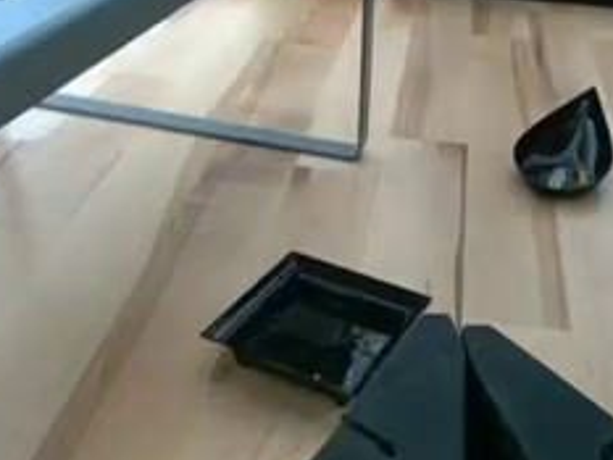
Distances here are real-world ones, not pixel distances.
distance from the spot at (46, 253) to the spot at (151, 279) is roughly 5.2 cm
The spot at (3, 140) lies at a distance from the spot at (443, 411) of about 44.0 cm.
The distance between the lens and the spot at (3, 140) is 47.7 cm.
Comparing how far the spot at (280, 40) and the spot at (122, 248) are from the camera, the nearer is the spot at (122, 248).
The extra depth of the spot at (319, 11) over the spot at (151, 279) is 30.3 cm.
